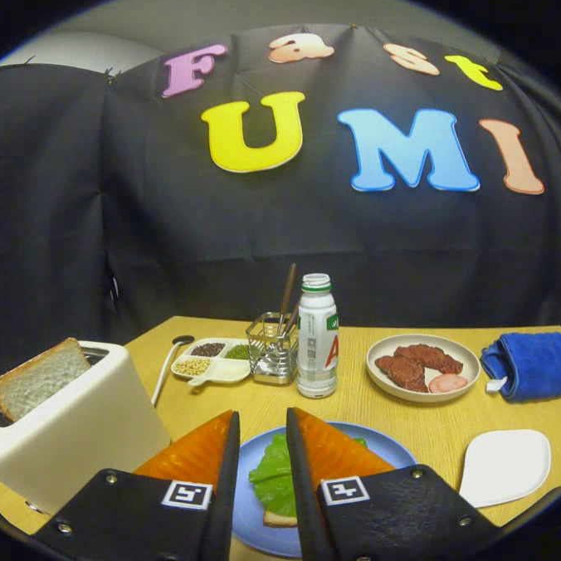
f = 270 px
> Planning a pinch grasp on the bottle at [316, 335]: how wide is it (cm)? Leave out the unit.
5.4
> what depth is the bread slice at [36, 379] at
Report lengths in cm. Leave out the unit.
15.4
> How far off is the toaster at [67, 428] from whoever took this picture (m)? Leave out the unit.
0.141
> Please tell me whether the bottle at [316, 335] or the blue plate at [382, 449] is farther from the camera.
bottle
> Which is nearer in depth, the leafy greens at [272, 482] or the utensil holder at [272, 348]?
leafy greens
